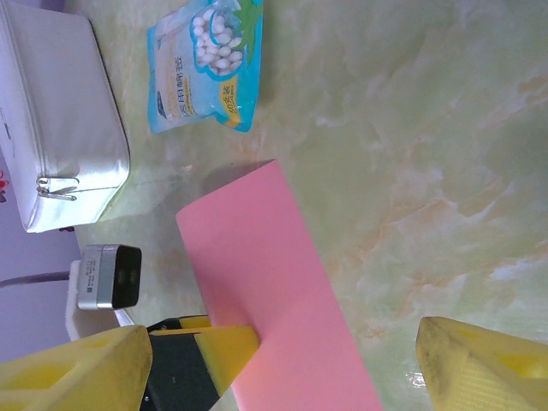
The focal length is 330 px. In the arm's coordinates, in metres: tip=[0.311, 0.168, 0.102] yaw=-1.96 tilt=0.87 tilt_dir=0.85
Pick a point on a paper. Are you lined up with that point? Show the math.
Paper: pixel (258, 248)
Where the gripper would land if lowered straight down: (427, 259)
Gap right in the picture ≈ -0.103 m
Gap up in the picture ≈ -0.013 m, ignoring height (the point only appears above the landing spot because of the viewpoint)
Picture right, in the arm's axes = (cos(yaw), sin(yaw)) = (cos(-1.96), sin(-1.96)) = (-0.379, -0.925)
Picture up, in the arm's axes = (-sin(yaw), cos(yaw)) = (0.925, -0.379)
Move = gap right × picture right + gap up × picture up = -0.103 × (-0.379, -0.925) + (-0.013) × (0.925, -0.379) = (0.027, 0.100) m
Target = tip + move = (0.311, 0.168) + (0.027, 0.100) = (0.338, 0.268) m
Distance to move = √(0.027² + 0.100²) = 0.104 m
Lined up (within 0.02 m)? 0.104 ≥ 0.02, so no
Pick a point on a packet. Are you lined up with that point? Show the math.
Packet: pixel (206, 64)
Where the gripper would land if lowered straight down: (427, 259)
Gap right in the picture ≈ -0.135 m
Gap up in the picture ≈ 0.105 m
Picture right, in the arm's axes = (cos(yaw), sin(yaw)) = (cos(-1.96), sin(-1.96)) = (-0.379, -0.925)
Picture up, in the arm's axes = (-sin(yaw), cos(yaw)) = (0.925, -0.379)
Move = gap right × picture right + gap up × picture up = -0.135 × (-0.379, -0.925) + 0.105 × (0.925, -0.379) = (0.148, 0.085) m
Target = tip + move = (0.311, 0.168) + (0.148, 0.085) = (0.459, 0.253) m
Distance to move = √(0.148² + 0.085²) = 0.171 m
Lined up (within 0.02 m)? 0.171 ≥ 0.02, so no
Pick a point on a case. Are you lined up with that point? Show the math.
Case: pixel (51, 128)
Where the gripper would land if lowered straight down: (427, 259)
Gap right in the picture ≈ -0.349 m
Gap up in the picture ≈ 0.076 m
Picture right, in the arm's axes = (cos(yaw), sin(yaw)) = (cos(-1.96), sin(-1.96)) = (-0.379, -0.925)
Picture up, in the arm's axes = (-sin(yaw), cos(yaw)) = (0.925, -0.379)
Move = gap right × picture right + gap up × picture up = -0.349 × (-0.379, -0.925) + 0.076 × (0.925, -0.379) = (0.203, 0.294) m
Target = tip + move = (0.311, 0.168) + (0.203, 0.294) = (0.514, 0.462) m
Distance to move = √(0.203² + 0.294²) = 0.357 m
Lined up (within 0.02 m)? 0.357 ≥ 0.02, so no
